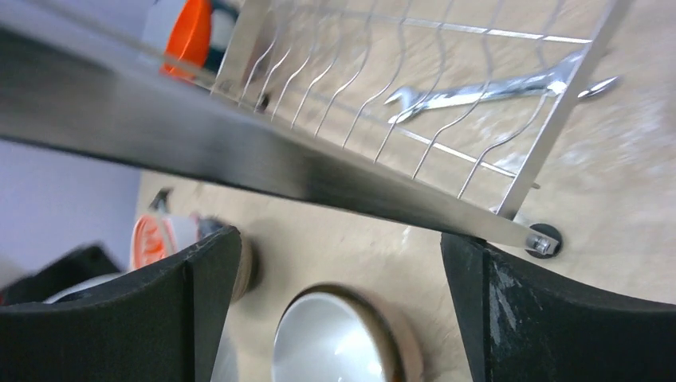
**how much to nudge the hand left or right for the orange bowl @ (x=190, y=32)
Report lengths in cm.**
About 19.1 cm to the left, I think.

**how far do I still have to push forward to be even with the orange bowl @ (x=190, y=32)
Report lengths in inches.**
Approximately 13.7 in.

